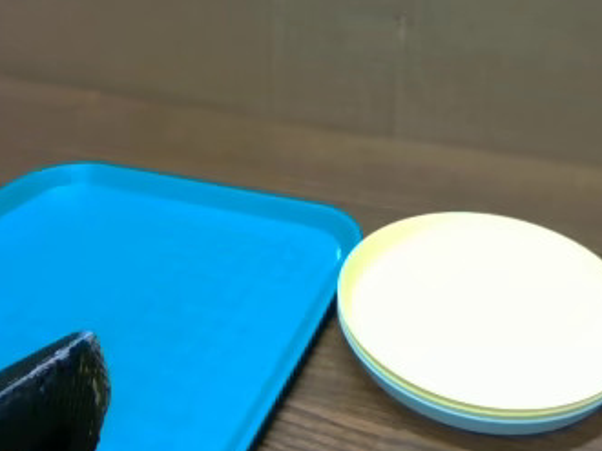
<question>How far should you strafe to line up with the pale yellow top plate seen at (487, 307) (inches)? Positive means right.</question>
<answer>2.5</answer>
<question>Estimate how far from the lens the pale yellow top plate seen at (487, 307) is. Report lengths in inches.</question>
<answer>15.2</answer>
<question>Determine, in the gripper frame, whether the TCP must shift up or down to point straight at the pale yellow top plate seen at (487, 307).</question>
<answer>down</answer>
